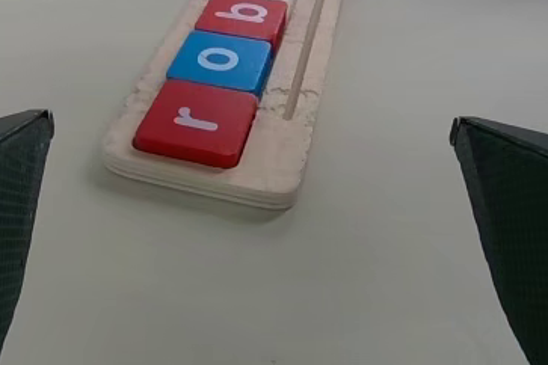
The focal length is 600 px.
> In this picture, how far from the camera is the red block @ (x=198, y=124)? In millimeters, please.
Approximately 190mm
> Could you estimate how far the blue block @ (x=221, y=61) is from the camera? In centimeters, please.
Approximately 21.7cm
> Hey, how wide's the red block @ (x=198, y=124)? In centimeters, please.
Approximately 3.3cm
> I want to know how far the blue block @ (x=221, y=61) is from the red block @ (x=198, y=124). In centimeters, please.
Approximately 3.6cm
